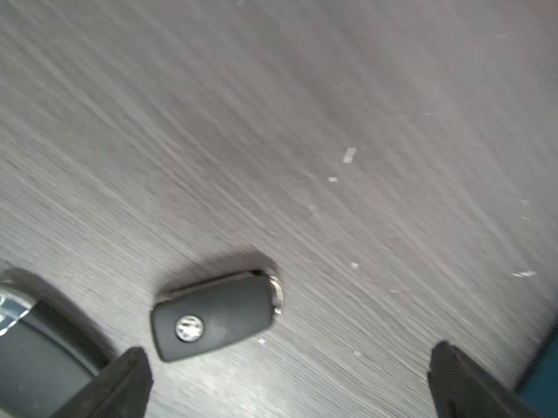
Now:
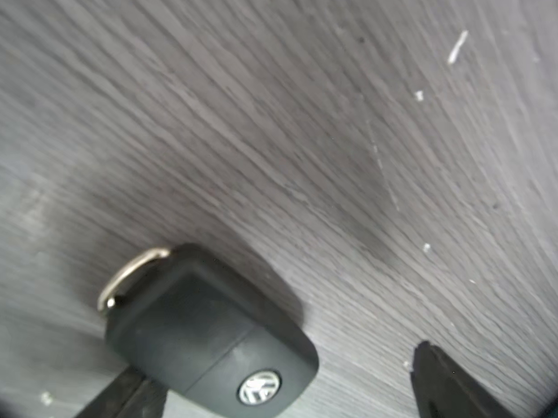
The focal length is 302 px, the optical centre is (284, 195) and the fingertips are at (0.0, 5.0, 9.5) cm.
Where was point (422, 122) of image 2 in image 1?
[336, 192]
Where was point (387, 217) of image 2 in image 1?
[325, 246]
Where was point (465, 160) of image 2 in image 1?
[368, 212]
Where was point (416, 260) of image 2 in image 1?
[350, 274]
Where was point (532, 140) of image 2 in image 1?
[409, 199]
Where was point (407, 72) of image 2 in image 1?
[323, 169]
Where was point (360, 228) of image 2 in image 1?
[309, 252]
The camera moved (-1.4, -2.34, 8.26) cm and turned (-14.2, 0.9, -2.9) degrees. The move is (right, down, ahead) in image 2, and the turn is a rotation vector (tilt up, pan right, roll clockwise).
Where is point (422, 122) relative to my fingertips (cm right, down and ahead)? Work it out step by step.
Same point in image 1: (336, 192)
Lens distortion: small
Corrected for the turn = (336, 192) rotated by (14.2, -0.9, 2.9) degrees = (335, 118)
Parallax in x = 335 - 422 = -87 px
Pixels from centre = 335 - 284 = 51 px
Depth = (focal length * move right - pixels from centre * move ahead) / parallax = (302 * (-1.4) - 51 * 8.26) / (-87) = (-422.8 - 421.26) / (-87) = -844.06 / (-87) = 9.7 cm
Right of the camera = (x - centre x) * depth / focal length = (422 - 284) * 9.7 / 302 = 4.4 cm
Down from the camera = (y - centre y) * depth / focal length = (122 - 195) * 9.7 / 302 = -2.3 cm
From the fingertips = (right, down, depth) - fingertips = (4.4, -2.3, 9.7) - (0.0, 5.0, 9.5) = (4.4, -7.3, 0.2) cm
Is that point where the fingertips would close? no
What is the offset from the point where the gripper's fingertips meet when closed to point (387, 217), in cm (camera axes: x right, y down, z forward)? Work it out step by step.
Same point in image 1: (325, 246)
Lens distortion: small
Corrected for the turn = (325, 246) rotated by (14.2, -0.9, 2.9) degrees = (319, 172)
Parallax in x = 319 - 387 = -68 px
Pixels from centre = 319 - 284 = 35 px
Depth = (focal length * move right - pixels from centre * move ahead) / parallax = (302 * (-1.4) - 35 * 8.26) / (-68) = (-422.8 - 289.1) / (-68) = -711.9 / (-68) = 10.5 cm
Right of the camera = (x - centre x) * depth / focal length = (387 - 284) * 10.5 / 302 = 3.6 cm
Down from the camera = (y - centre y) * depth / focal length = (217 - 195) * 10.5 / 302 = 0.8 cm
From the fingertips = (right, down, depth) - fingertips = (3.6, 0.8, 10.5) - (0.0, 5.0, 9.5) = (3.6, -4.2, 1.0) cm
Is that point where the fingertips would close? no
